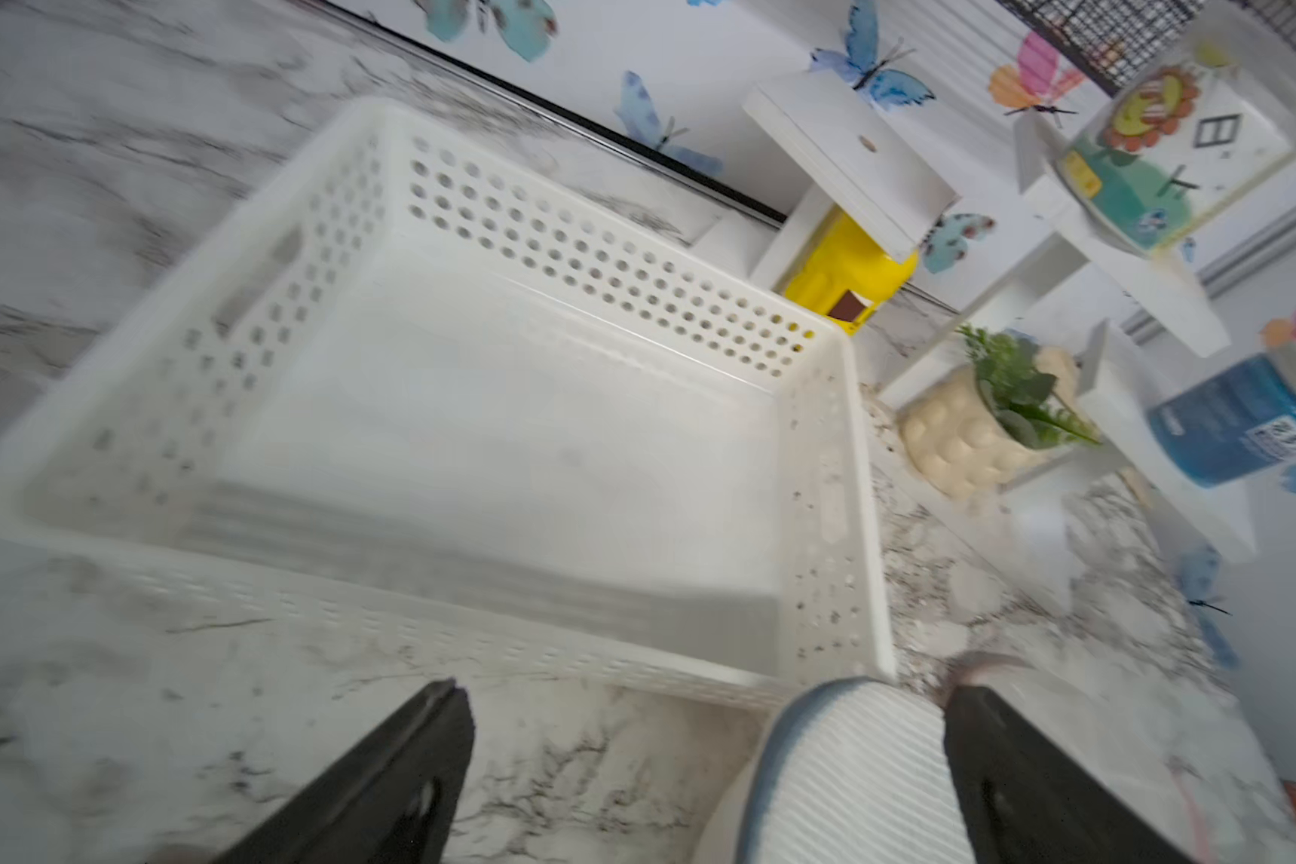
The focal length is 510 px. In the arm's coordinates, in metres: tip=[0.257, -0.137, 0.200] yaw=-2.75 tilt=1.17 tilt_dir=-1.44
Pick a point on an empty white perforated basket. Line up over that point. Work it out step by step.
Empty white perforated basket: at (837, 460)
Spot straight below the gripper: (482, 771)
Error right in the picture ≈ 0.172 m
Error up in the picture ≈ 0.166 m
Picture right, in the arm's axes = (cos(yaw), sin(yaw)) = (cos(-2.75), sin(-2.75)) = (-0.924, -0.382)
Picture up, in the arm's axes = (-sin(yaw), cos(yaw)) = (0.382, -0.924)
Move = error right * picture right + error up * picture up = 0.172 * (-0.924, -0.382) + 0.166 * (0.382, -0.924) = (-0.096, -0.219) m
Goal = tip + move = (0.257, -0.137) + (-0.096, -0.219) = (0.161, -0.356) m
Length of the move = sqrt((-0.096)^2 + (-0.219)^2) = 0.239 m
Lined up already (within 0.02 m)? 0.239 >= 0.02, so no
